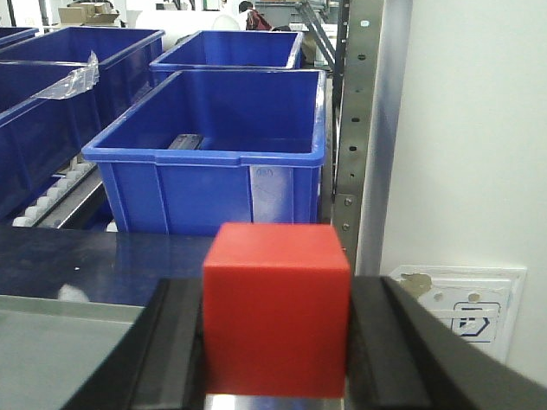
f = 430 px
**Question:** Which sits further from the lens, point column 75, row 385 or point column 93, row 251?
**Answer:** point column 93, row 251

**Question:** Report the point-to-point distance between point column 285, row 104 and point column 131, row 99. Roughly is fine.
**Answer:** 500 millimeters

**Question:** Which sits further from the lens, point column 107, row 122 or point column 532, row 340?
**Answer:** point column 107, row 122

